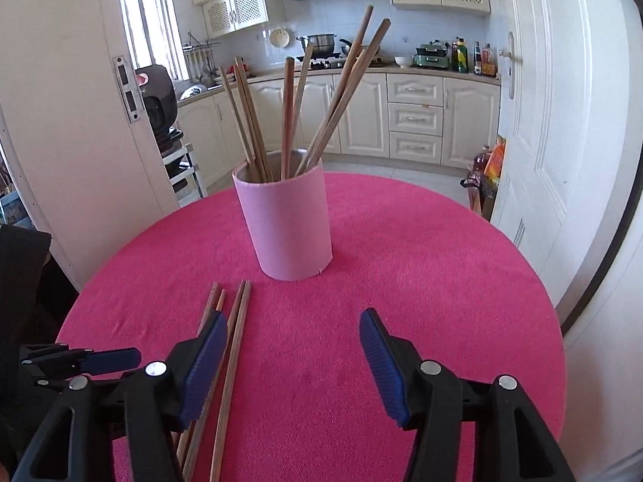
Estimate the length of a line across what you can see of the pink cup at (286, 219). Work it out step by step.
Actual size ≈ 7.6 cm
Edge pixels: (247, 224), (328, 215)
Size in the image = √((328 - 247)² + (224 - 215)²) = 81 px
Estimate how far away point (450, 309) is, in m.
0.216
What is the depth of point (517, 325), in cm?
18.2
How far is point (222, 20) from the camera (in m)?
2.065
